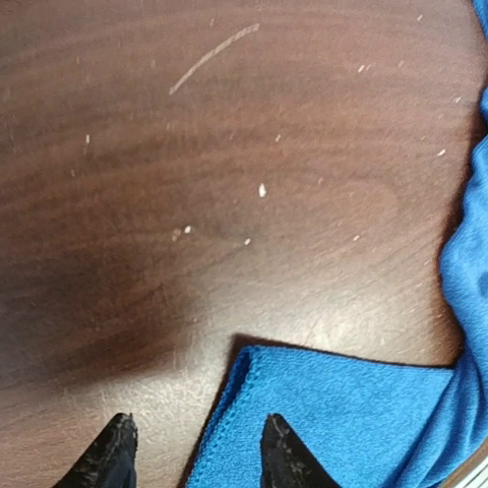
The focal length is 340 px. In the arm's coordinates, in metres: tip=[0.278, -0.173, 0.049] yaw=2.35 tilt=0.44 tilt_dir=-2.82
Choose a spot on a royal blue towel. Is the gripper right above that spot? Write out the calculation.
Royal blue towel: at (380, 424)
Where the gripper would land: (176, 380)
Error right in the picture ≈ 0.112 m
Error up in the picture ≈ -0.043 m
Picture right, in the arm's axes = (cos(yaw), sin(yaw)) = (cos(2.35), sin(2.35)) = (-0.703, 0.711)
Picture up, in the arm's axes = (-sin(yaw), cos(yaw)) = (-0.711, -0.703)
Move = error right × picture right + error up × picture up = 0.112 × (-0.703, 0.711) + (-0.043) × (-0.711, -0.703) = (-0.048, 0.110) m
Target = tip + move = (0.278, -0.173) + (-0.048, 0.110) = (0.230, -0.063) m
Length of the move = √((-0.048)² + 0.110²) = 0.120 m
Lined up (within 0.02 m)? 0.120 ≥ 0.02, so no
